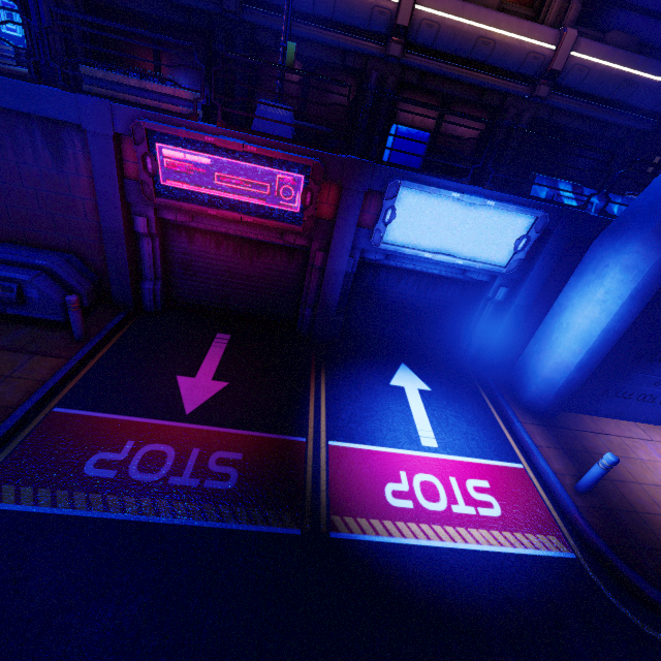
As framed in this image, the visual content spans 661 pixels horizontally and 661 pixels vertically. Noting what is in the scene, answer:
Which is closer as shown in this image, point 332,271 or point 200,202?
point 200,202

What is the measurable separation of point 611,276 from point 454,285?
355 centimetres

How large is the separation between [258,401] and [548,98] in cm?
1349

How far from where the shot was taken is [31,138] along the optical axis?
696cm

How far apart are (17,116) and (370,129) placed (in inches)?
389

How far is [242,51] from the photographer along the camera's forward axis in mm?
10594

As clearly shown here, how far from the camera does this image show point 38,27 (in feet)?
37.8

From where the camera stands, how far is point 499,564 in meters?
5.34

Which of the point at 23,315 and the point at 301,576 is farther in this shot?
the point at 23,315

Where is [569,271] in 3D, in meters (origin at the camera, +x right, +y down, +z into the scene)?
(6.37, -1.58, 8.80)

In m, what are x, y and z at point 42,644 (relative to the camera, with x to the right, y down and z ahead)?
(-3.14, 3.43, 3.61)

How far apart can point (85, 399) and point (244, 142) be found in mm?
5897

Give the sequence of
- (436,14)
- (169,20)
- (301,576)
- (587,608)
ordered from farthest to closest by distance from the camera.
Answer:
1. (169,20)
2. (436,14)
3. (587,608)
4. (301,576)

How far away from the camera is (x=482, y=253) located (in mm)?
8094

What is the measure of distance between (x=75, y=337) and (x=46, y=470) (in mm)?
3223

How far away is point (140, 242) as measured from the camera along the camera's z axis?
27.4 ft

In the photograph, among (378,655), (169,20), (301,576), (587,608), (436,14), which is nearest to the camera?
(378,655)

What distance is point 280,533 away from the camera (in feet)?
16.6

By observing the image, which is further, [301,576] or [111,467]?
[111,467]

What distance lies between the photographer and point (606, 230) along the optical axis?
7.18 meters

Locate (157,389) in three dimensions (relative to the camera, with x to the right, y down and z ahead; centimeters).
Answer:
(-363, 125, 693)

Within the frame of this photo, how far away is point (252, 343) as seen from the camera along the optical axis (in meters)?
8.96

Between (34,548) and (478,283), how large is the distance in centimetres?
1059
